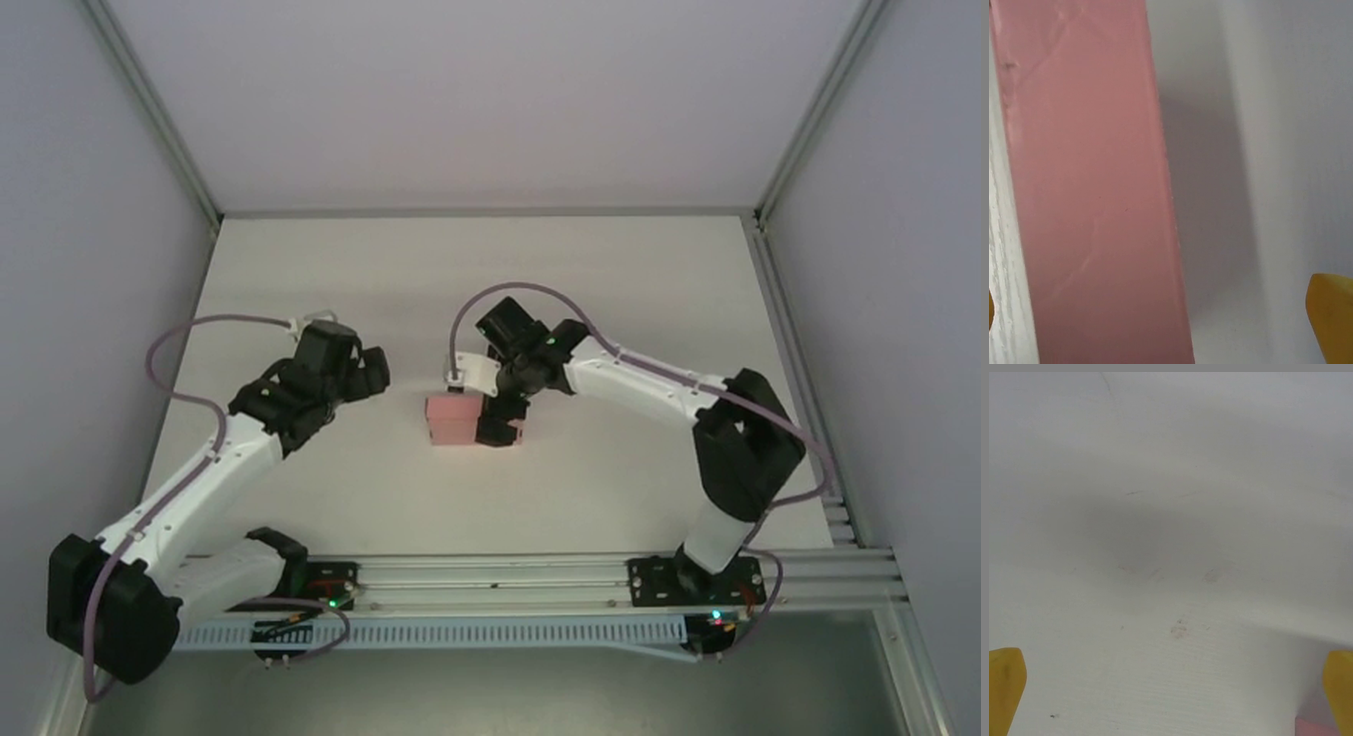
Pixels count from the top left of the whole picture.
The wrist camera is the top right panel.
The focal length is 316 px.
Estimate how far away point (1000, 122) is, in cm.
17.5
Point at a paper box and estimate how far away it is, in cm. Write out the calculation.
Pixel: (1093, 203)
Edges: (1014, 186), (1167, 163)
Apparent span = sqrt((1167 - 1014)^2 + (186 - 163)^2) = 155 px
Physical span: about 3.7 cm
Depth = focal length * physical span / apparent span = 316 * 3.7 / 155 = 7.5 cm
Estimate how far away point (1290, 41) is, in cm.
18.7
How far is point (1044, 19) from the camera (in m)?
0.075
